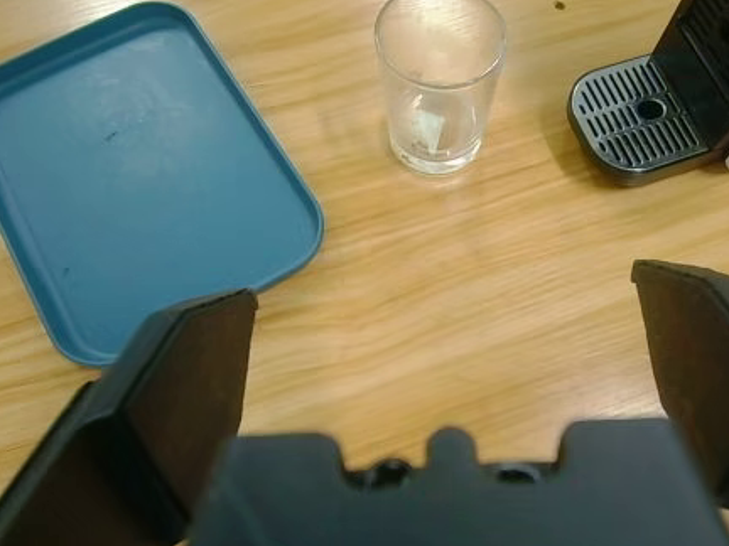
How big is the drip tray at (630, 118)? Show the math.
True size ≈ 8.6 cm
Edge pixels: (600, 70), (663, 176)
Apparent size = sqrt((663 - 600)^2 + (176 - 70)^2) = 123 px
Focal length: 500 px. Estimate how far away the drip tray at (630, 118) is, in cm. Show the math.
Distance from the camera = focal length * true size / apparent size = 500 * 8.6 / 123 = 35.0 cm
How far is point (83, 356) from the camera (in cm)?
28.5
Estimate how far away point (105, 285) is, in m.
0.304
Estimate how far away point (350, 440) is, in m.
0.287
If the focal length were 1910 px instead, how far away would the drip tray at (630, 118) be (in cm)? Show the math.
Distance from the camera = focal length * true size / apparent size = 1910 * 8.6 / 123 = 133.5 cm
